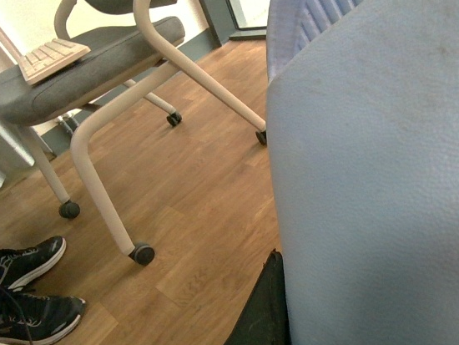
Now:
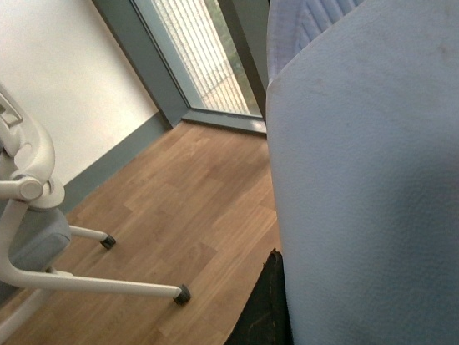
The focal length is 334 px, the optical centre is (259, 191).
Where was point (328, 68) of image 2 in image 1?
moved
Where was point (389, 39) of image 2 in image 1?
moved
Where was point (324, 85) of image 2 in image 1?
moved
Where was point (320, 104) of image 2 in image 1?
moved
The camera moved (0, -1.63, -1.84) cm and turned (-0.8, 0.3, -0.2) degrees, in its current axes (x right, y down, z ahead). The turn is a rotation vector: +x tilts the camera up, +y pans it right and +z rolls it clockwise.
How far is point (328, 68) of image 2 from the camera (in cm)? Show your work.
Same point in image 1: it moved, so can't triangulate
Depth by eye ≈ 7.0 cm
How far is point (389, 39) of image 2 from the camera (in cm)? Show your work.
Same point in image 1: it moved, so can't triangulate
Depth by eye ≈ 6.5 cm
